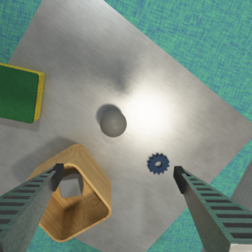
- From the tips of the fingers, how far forward along the approach axis is the gear, in mm?
- 146 mm
- Is 500 mm more than the distance from the fingertips to the bin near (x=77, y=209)?
- Yes
- Is the gear within 50 mm of the gripper's line of approach?
- No
- Relative to the gripper, how far over to the left or right is the ball, in mm?
- 10 mm left
- What vertical offset, in the gripper frame, lies between the ball and the gripper's approach axis, in mm?
- 9 mm up
